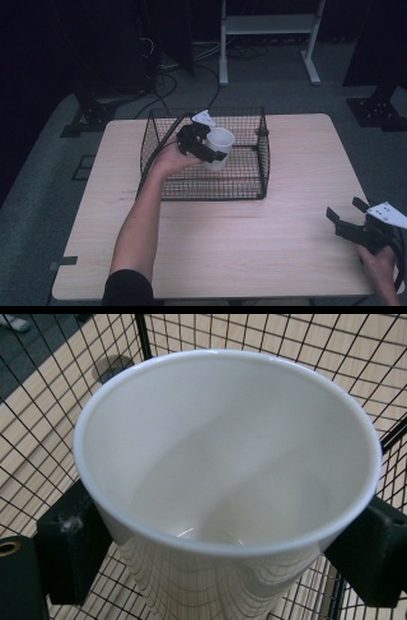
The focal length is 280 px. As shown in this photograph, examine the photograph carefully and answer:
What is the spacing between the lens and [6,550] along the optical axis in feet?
0.192

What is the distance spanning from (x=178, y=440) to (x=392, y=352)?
34.1 centimetres

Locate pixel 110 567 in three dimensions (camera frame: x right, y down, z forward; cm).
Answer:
(-7.0, 7.6, 20.5)

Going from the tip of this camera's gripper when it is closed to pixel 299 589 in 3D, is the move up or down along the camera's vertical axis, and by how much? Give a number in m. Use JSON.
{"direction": "down", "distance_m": 0.079}

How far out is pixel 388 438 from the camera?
198mm

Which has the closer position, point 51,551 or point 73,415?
point 51,551

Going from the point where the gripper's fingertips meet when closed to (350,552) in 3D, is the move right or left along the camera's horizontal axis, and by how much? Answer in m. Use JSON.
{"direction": "right", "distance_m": 0.039}

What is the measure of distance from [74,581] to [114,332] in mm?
353

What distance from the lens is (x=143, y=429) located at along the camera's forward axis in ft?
0.288

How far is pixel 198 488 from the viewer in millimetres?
124

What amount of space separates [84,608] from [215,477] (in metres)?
0.148

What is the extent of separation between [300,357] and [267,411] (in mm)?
271

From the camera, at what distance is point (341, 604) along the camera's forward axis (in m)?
0.190

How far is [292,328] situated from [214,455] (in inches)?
12.24

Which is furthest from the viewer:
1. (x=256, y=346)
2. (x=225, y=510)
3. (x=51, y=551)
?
(x=256, y=346)

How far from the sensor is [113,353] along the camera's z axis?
32.6cm

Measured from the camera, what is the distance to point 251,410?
93 mm

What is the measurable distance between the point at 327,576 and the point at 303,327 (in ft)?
0.970

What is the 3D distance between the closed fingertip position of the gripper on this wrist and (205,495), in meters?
0.016

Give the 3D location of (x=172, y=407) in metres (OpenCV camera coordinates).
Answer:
(-0.010, -0.019, 0.090)

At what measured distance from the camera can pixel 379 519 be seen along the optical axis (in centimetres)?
7.0

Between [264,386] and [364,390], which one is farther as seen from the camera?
[364,390]

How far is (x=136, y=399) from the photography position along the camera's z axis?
80 mm

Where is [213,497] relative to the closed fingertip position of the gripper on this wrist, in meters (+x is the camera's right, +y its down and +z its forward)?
(0.002, 0.006, 0.014)

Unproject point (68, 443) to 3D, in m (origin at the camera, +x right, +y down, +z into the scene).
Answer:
(-0.131, -0.023, 0.259)

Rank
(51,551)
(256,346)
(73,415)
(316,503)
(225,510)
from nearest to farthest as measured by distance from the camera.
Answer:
(51,551), (316,503), (225,510), (73,415), (256,346)

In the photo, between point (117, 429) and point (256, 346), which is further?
point (256, 346)
